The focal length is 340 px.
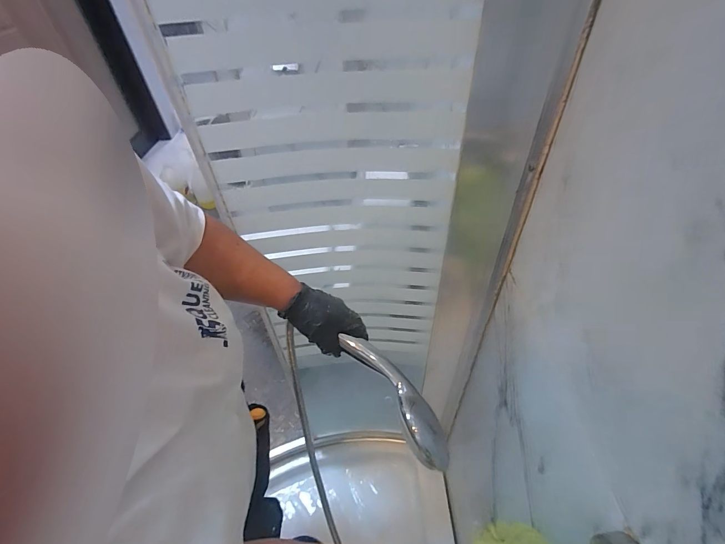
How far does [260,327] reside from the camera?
148.2cm

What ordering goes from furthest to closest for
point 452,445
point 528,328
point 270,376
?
point 270,376 > point 452,445 > point 528,328

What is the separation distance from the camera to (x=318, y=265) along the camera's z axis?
524 mm

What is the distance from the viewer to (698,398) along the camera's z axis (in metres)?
0.203

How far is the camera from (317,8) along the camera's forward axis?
1.006 ft

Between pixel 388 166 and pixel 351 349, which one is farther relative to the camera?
pixel 351 349

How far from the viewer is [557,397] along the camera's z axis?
362 mm

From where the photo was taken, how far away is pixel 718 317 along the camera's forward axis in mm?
188

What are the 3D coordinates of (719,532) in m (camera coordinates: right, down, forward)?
(0.206, 0.150, 0.197)

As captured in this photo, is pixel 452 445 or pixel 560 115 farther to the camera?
pixel 452 445

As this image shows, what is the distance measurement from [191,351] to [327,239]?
269 mm

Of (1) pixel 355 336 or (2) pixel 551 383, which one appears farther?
(1) pixel 355 336

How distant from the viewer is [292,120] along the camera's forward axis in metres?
0.375

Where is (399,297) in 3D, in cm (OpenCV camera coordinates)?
(6.3, 4.3, 57.1)

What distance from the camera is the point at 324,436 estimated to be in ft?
3.253

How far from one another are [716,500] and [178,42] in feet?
1.695

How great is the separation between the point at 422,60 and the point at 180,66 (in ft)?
0.758

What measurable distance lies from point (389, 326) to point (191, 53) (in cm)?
48.4

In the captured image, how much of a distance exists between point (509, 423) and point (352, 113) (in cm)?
45.9

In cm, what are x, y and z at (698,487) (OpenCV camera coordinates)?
(20.5, 13.1, 20.8)

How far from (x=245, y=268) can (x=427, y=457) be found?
31.4cm

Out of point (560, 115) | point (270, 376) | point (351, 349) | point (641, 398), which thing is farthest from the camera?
point (270, 376)

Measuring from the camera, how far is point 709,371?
0.641 feet
